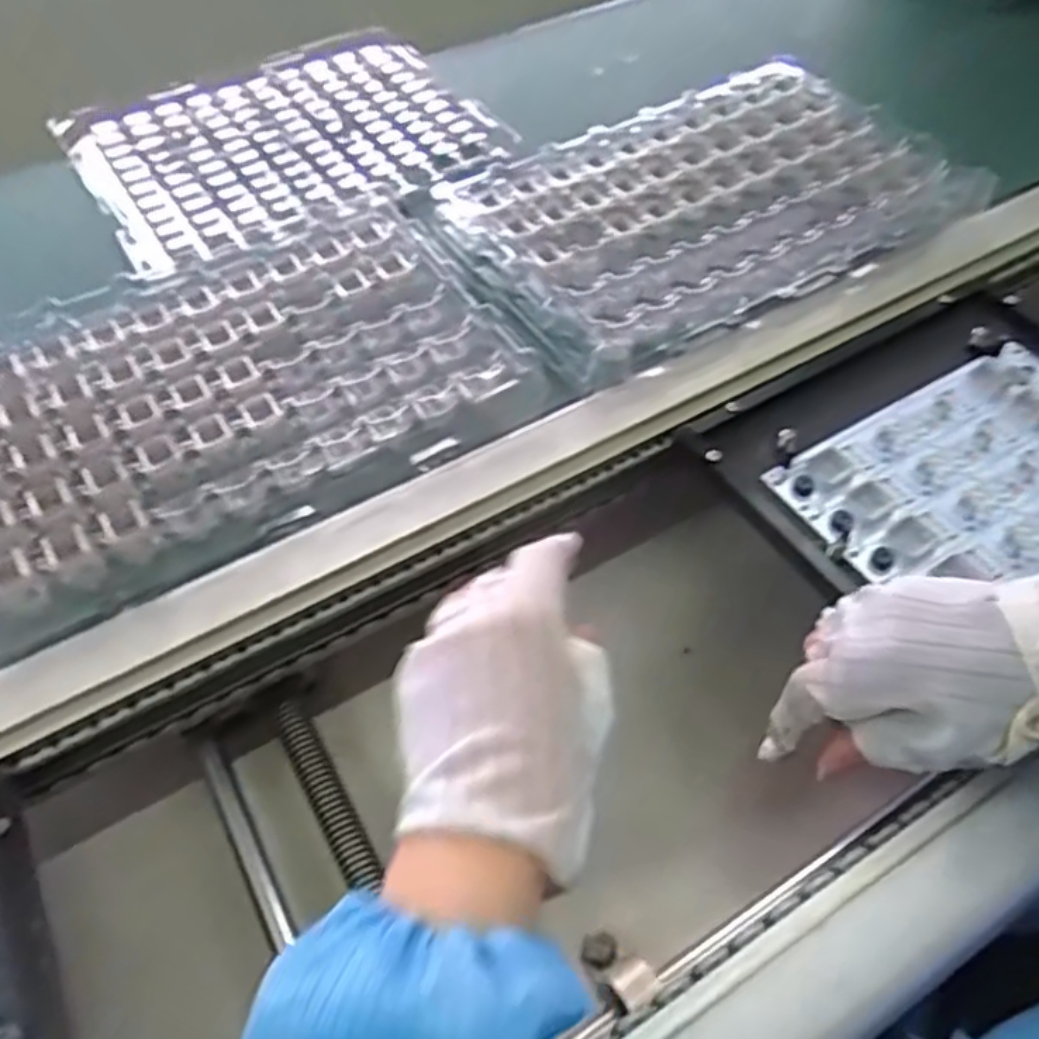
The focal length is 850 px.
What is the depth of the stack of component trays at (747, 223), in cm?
60.5
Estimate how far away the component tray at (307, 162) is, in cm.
67.6
